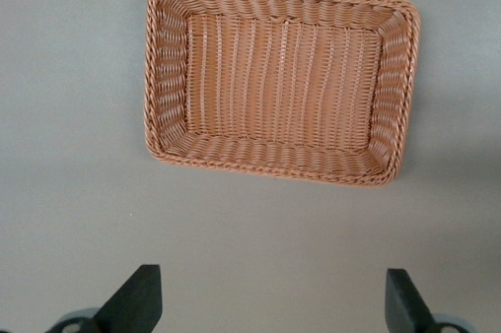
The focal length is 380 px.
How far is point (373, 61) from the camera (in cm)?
53.7
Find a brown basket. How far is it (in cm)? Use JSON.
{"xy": [276, 79], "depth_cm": 54.8}
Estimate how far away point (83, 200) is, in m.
0.60
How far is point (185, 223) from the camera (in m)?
0.60
